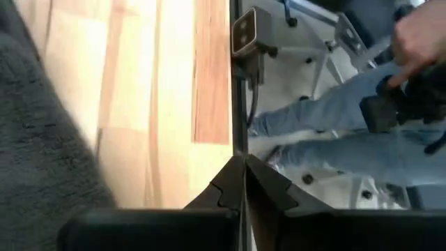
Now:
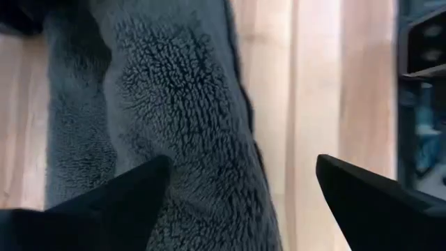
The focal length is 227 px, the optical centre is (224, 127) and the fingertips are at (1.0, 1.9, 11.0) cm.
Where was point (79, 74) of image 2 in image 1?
out of view
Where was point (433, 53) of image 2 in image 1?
[244, 37]
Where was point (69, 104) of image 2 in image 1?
out of view
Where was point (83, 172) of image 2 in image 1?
out of view
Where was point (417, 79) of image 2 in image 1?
[239, 56]
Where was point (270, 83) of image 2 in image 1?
[138, 45]
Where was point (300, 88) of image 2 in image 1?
[162, 54]
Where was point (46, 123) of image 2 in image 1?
out of view
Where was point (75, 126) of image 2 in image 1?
out of view
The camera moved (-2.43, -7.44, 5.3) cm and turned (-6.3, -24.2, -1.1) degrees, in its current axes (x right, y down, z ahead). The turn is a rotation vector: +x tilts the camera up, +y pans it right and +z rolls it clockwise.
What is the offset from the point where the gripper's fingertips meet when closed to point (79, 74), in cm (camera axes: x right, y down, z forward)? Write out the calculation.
Same point in image 1: out of view, so can't triangulate
Estimated depth: about 15.3 cm
Right of the camera = (x - centre x) * depth / focal length = (79 - 224) * 15.3 / 227 = -9.8 cm
Down from the camera = (y - centre y) * depth / focal length = (74 - 127) * 15.3 / 227 = -3.6 cm
Offset = (right, down, depth) - fingertips = (-9.8, -3.6, 15.3) - (1.0, 1.9, 11.0) = (-10.8, -5.5, 4.3) cm
Between the fingers? no
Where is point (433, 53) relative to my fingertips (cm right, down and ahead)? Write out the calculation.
Same point in image 1: (244, 37)
Lens distortion: small
Without the rotation = (244, 37) rotated by (6.3, 24.2, 1.1) degrees = (358, -8)
Shift in x = 358 - 433 = -75 px
Pixels from centre = 358 - 224 = 134 px
Depth = (focal length * move right - pixels from centre * move ahead) / shift = (227 * (-2.43) - 134 * 5.3) / (-75) = (-551.61 - 710.2) / (-75) = -1261.81 / (-75) = 16.8 cm
Right of the camera: about 15.7 cm
Down from the camera: about -5.6 cm
Offset = (right, down, depth) - fingertips = (15.7, -5.6, 16.8) - (1.0, 1.9, 11.0) = (14.7, -7.5, 5.8) cm
Between the fingers? no
